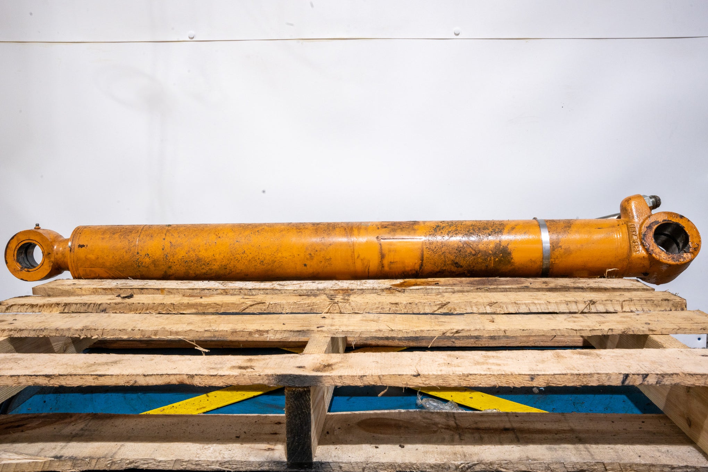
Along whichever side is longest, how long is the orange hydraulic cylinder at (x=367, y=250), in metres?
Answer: 1.278 metres
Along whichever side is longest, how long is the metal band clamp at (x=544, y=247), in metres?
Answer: 0.101 metres
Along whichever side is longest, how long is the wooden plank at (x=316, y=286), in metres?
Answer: 1.078 metres
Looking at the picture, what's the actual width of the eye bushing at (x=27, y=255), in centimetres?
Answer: 9.9 centimetres
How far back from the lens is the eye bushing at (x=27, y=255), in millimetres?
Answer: 827 millimetres
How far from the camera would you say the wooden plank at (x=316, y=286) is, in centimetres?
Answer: 73.9 centimetres
